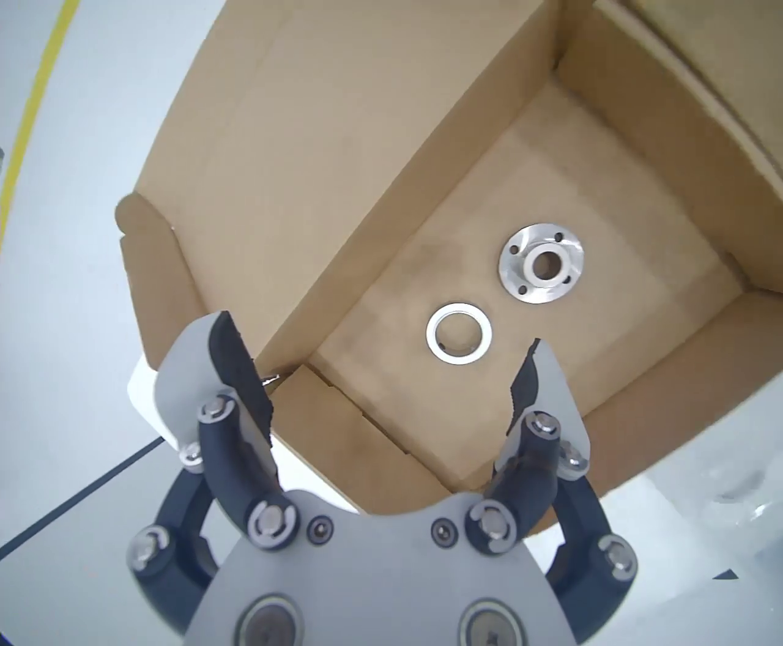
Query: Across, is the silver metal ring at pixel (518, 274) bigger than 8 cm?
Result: No.
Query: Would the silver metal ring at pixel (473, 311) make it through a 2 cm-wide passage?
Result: No.
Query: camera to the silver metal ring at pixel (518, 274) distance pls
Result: Approximately 21.0 cm.
